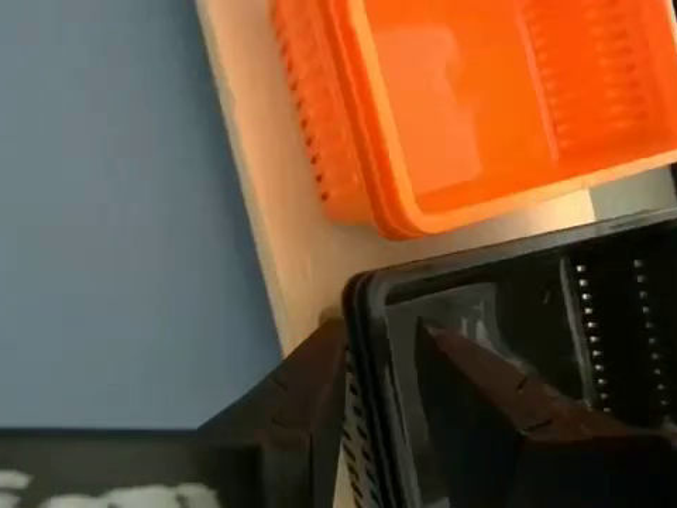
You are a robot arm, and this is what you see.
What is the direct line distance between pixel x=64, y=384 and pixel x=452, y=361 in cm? 16.4 centimetres.
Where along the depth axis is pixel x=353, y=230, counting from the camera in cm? 19.5 centimetres.
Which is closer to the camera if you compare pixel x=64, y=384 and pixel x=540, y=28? Pixel x=64, y=384.
